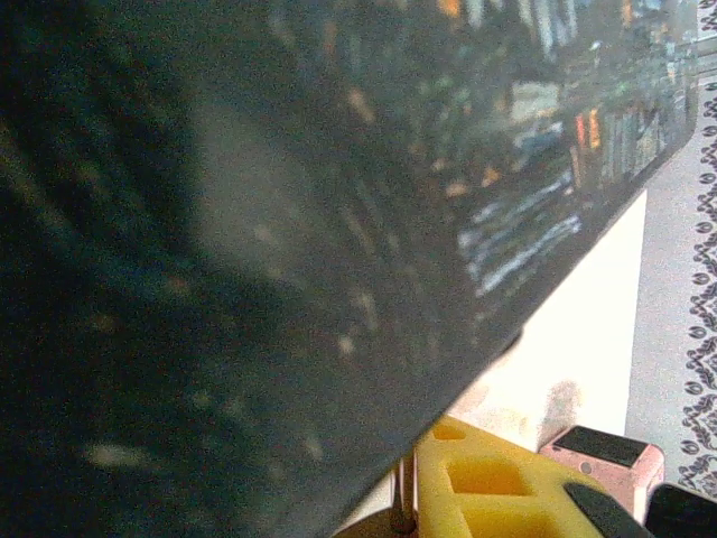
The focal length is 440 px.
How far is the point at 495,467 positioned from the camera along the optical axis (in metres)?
0.068

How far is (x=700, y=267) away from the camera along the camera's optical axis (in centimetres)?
48.2

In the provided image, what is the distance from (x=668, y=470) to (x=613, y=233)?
268 mm

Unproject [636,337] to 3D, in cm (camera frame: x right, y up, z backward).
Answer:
(32.9, -7.5, -50.2)

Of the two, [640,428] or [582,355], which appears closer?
[582,355]

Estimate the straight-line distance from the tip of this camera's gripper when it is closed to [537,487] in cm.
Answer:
4.2

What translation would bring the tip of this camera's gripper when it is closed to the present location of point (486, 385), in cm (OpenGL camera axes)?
(6.5, -2.1, -12.1)

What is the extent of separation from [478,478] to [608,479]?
224 millimetres

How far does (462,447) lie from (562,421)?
264 mm

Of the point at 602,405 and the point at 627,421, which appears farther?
the point at 627,421

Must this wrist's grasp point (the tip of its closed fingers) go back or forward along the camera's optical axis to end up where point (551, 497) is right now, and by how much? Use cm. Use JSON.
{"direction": "back", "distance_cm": 3.6}

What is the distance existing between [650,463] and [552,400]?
0.192ft

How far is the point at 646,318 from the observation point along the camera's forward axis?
0.501 meters

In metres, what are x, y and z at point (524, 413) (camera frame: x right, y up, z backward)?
(0.099, -0.080, -0.250)

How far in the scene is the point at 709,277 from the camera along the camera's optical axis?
47.5cm

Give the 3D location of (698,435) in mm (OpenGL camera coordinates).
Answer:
(353, -165, -443)

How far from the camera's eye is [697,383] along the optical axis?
45.5cm

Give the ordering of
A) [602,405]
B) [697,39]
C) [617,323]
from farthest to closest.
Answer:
[697,39]
[617,323]
[602,405]

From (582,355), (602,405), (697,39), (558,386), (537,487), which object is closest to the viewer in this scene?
(537,487)

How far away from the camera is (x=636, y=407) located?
48.3 centimetres

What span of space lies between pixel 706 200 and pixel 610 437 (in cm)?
38.4

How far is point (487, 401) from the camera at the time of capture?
0.216 metres

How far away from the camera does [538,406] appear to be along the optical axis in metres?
0.264

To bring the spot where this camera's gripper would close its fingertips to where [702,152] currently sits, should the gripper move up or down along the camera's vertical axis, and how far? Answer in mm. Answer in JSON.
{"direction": "up", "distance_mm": 175}

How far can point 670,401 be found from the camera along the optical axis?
46.6cm

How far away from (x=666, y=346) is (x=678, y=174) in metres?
0.209
